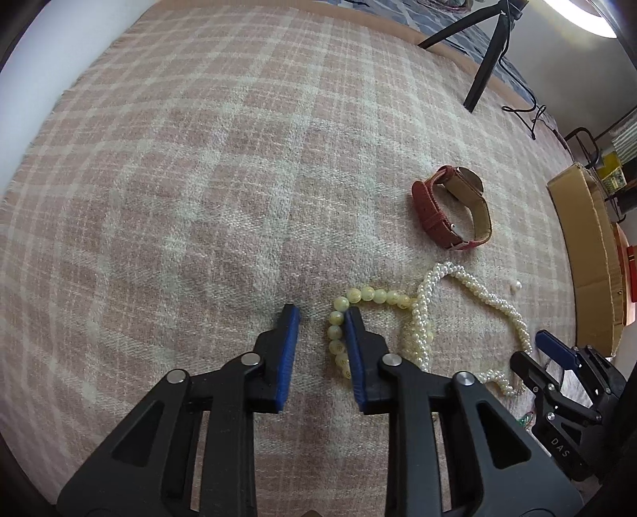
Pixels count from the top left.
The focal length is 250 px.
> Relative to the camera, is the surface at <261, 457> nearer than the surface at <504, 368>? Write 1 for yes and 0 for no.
1
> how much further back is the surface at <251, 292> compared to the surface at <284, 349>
31 millimetres farther.
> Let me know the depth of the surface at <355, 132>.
156 millimetres, roughly.
